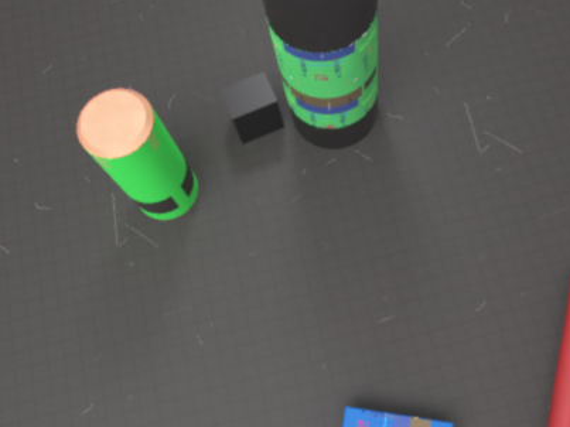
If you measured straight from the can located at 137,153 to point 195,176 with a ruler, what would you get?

Somewhere around 13.0 cm.

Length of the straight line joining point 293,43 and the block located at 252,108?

Best guess: 11.9 cm.

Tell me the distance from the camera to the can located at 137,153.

Roughly 47.9 cm.

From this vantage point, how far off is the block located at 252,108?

It's roughly 56.8 cm from the lens.

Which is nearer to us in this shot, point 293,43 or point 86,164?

point 293,43

